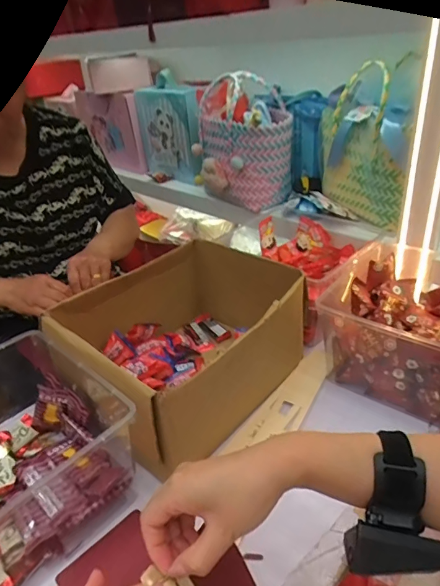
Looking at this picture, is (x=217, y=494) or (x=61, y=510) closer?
(x=217, y=494)

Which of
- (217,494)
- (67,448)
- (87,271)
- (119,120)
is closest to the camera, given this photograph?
(217,494)

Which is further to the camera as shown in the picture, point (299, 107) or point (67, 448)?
point (299, 107)

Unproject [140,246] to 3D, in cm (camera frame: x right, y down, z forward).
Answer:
(-28.0, -16.2, 152.1)

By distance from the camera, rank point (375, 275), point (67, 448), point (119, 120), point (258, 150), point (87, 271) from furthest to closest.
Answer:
point (119, 120), point (258, 150), point (87, 271), point (375, 275), point (67, 448)

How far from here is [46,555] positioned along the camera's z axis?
0.478 m

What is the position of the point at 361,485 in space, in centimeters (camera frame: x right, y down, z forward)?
(10.6, 14.5, 32.5)

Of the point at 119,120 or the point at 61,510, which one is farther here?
the point at 119,120

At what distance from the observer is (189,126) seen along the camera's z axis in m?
1.186

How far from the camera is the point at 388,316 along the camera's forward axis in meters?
0.684

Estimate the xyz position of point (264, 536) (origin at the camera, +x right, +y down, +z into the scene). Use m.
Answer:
(0.064, 0.346, 0.615)

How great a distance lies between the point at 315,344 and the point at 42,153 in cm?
71.4

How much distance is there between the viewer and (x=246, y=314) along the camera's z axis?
76.9cm

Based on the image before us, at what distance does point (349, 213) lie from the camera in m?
0.954

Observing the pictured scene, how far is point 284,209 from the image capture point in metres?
0.974

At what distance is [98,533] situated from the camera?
511 millimetres

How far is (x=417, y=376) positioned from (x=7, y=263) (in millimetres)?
811

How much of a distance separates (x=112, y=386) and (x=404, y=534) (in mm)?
327

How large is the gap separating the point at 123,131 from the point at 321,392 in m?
1.106

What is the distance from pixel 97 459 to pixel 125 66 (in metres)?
1.224

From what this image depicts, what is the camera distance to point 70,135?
3.247 feet

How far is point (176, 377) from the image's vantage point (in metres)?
0.691
